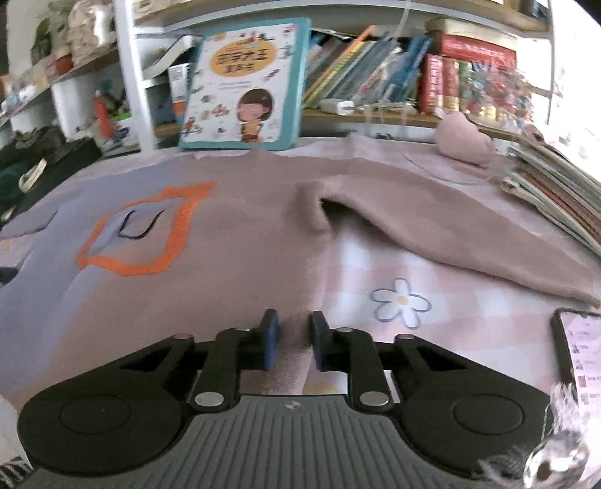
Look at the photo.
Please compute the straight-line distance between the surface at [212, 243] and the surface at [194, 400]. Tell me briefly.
~18.2 centimetres
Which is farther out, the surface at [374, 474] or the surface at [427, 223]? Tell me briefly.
My answer is the surface at [427, 223].
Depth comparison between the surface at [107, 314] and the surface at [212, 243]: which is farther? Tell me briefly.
I'd go with the surface at [212, 243].
